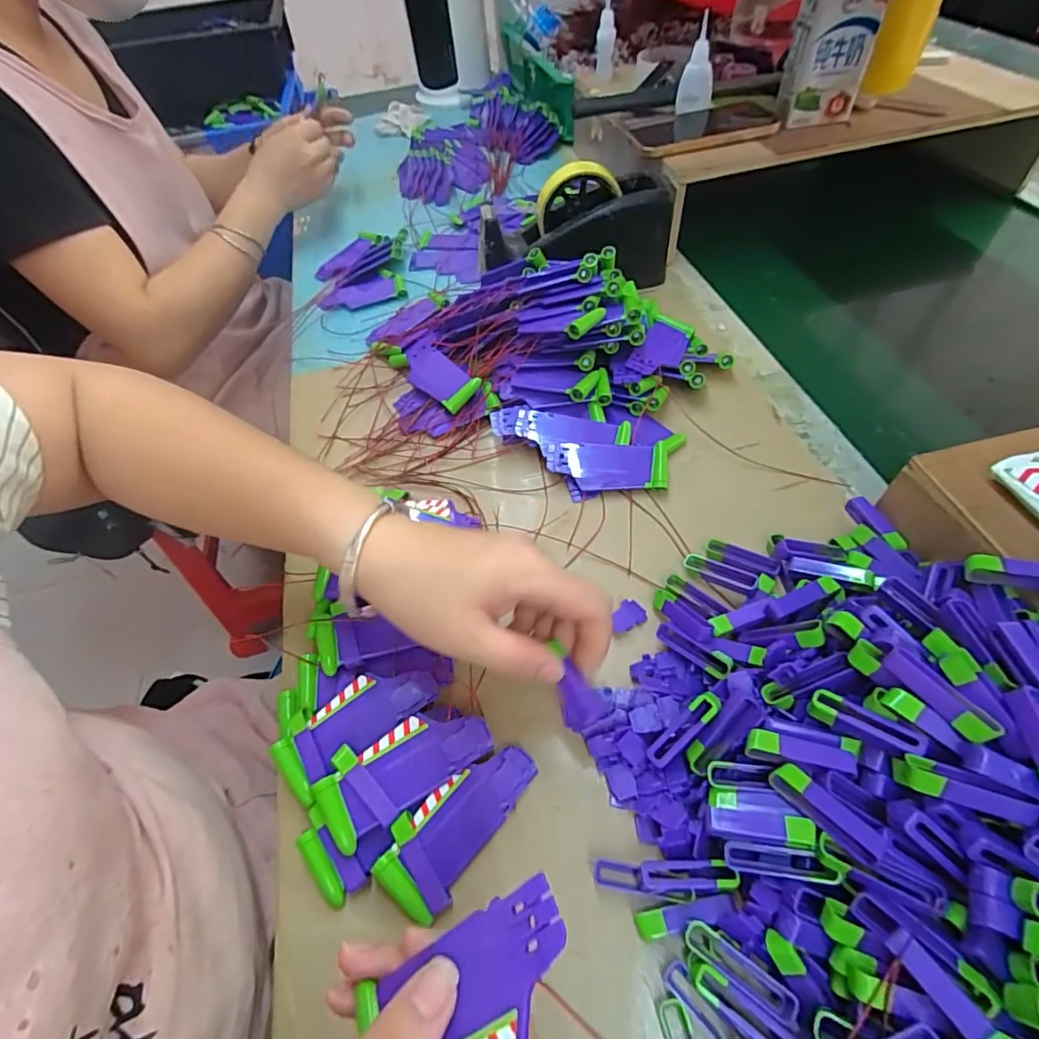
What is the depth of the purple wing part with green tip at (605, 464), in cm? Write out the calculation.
Edges: (556, 468), (668, 468)
Real size ~ 8.5 cm
Apparent size = 668 - 556 = 112 px
Focal length ~ 520 px
Depth = focal length * real size / apparent size = 520 * 8.5 / 112 = 39.5 cm
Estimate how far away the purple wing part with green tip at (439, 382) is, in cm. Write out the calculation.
Edges: (407, 350), (473, 396)
Real size ~ 7.1 cm
Apparent size = sqrt((473 - 407)**2 + (396 - 350)**2) = 80 px
Depth = focal length * real size / apparent size = 520 * 7.1 / 80 = 46.1 cm
